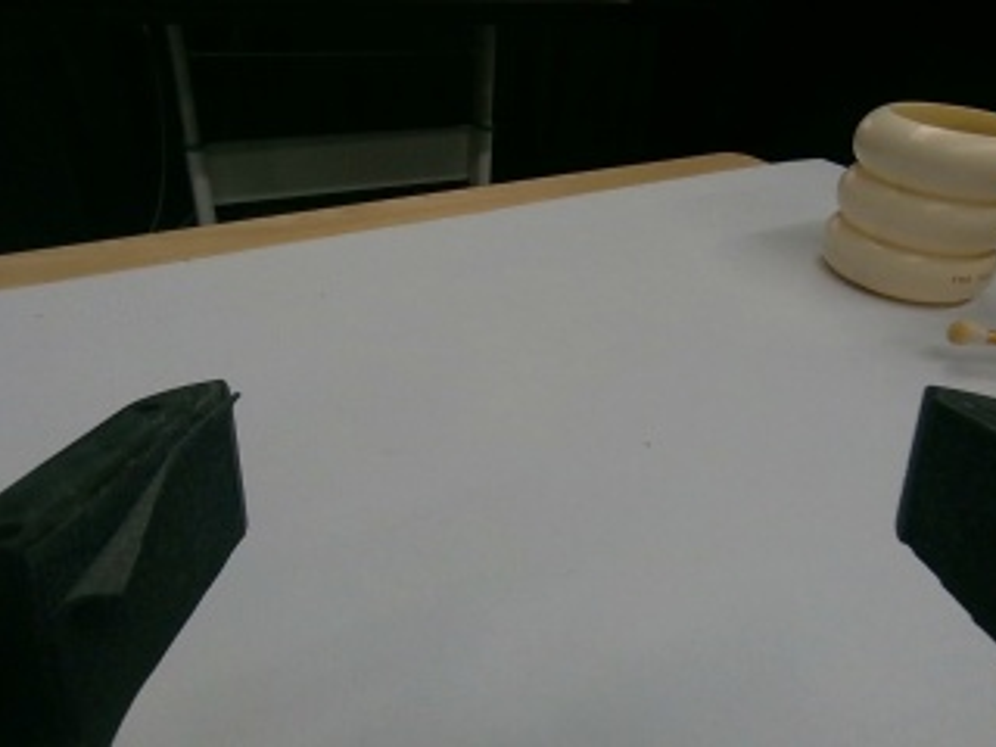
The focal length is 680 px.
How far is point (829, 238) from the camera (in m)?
0.434
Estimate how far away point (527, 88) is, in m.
1.785
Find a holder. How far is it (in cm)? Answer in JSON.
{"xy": [932, 200], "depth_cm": 37.7}
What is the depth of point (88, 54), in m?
1.430
